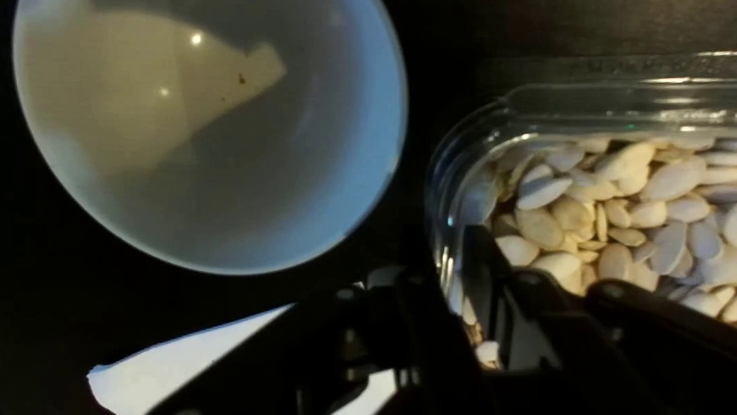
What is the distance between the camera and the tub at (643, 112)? 18.0 centimetres
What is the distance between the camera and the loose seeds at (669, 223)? 19.8 centimetres
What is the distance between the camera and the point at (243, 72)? 19.7 centimetres
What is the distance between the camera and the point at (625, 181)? 18.9 centimetres
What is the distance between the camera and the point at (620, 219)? 19.4 centimetres
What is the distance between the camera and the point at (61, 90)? 16.1 centimetres
